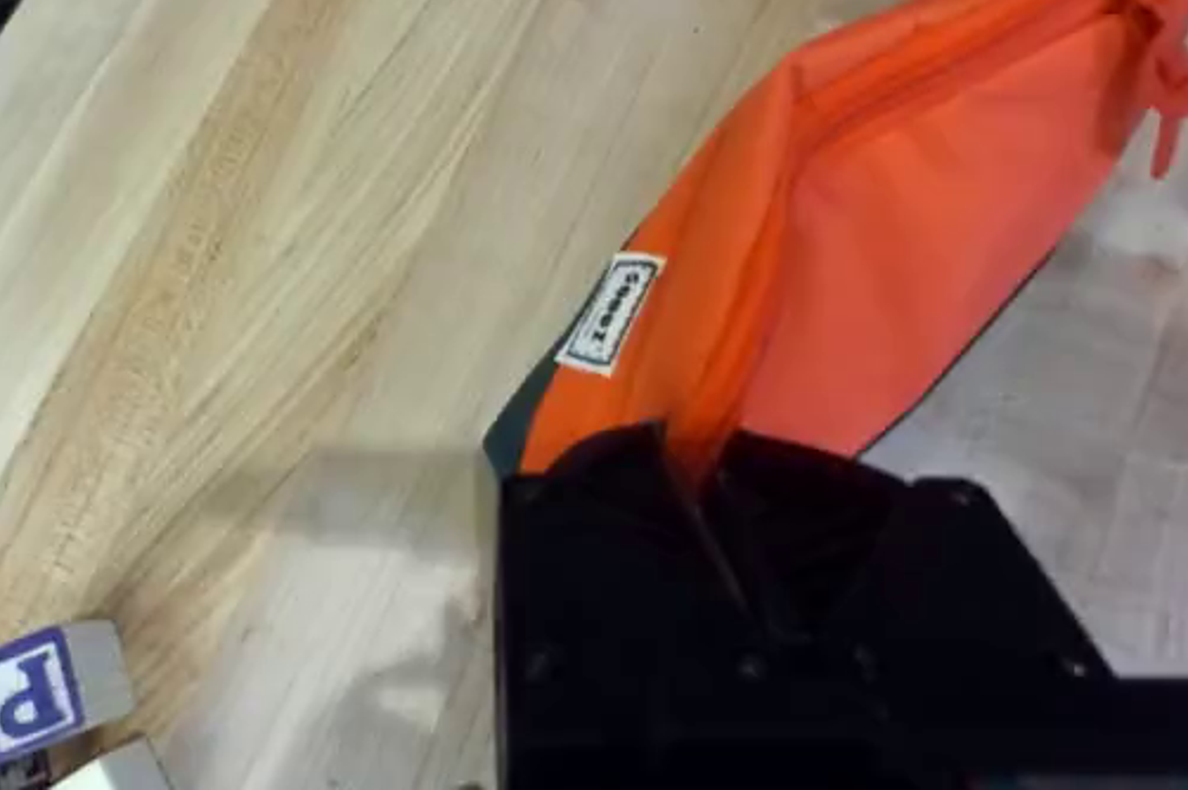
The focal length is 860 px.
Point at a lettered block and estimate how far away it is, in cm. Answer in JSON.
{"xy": [48, 684], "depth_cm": 23.5}
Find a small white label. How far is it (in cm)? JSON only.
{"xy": [595, 341], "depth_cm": 18.5}
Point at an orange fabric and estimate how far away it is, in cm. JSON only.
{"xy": [874, 199], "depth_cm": 21.4}
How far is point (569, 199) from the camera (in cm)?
29.1
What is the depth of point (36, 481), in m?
0.279
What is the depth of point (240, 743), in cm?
25.8
